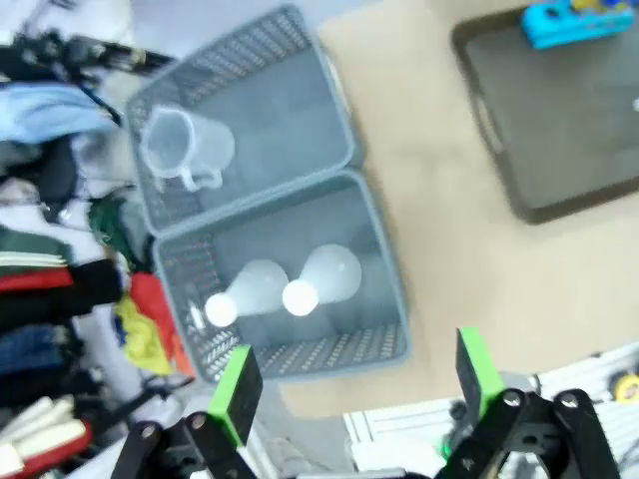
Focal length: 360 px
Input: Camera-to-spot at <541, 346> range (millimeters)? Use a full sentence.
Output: Measured from the camera, the spot at <541, 346> is 447 millimetres away.
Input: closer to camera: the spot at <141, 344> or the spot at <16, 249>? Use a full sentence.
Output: Looking at the spot at <141, 344> and the spot at <16, 249>, the camera sits closer to the spot at <16, 249>.
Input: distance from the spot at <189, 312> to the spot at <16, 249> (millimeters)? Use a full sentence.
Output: Taking depth into account, the spot at <189, 312> and the spot at <16, 249> are 877 millimetres apart.
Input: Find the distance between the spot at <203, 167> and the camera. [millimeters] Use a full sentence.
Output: From where the picture was taken, the spot at <203, 167> is about 489 millimetres away.
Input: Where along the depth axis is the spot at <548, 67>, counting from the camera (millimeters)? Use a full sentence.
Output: The spot at <548, 67> sits 386 millimetres from the camera.
